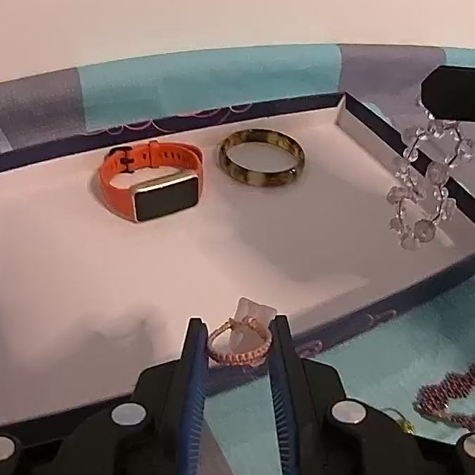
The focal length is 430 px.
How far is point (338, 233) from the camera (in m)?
0.263
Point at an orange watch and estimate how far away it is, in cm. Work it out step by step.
Position in the image: (178, 191)
Opposite edges: (100, 189), (202, 171)
Size in pixels = √((202 − 100)² + (189 − 171)²) = 104 px
True size ≈ 6.3 cm
Distance from the camera = focal length × true size / size in pixels = 430 × 6.3 / 104 = 26.0 cm
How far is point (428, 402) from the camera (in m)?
0.180
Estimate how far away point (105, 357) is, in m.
0.188
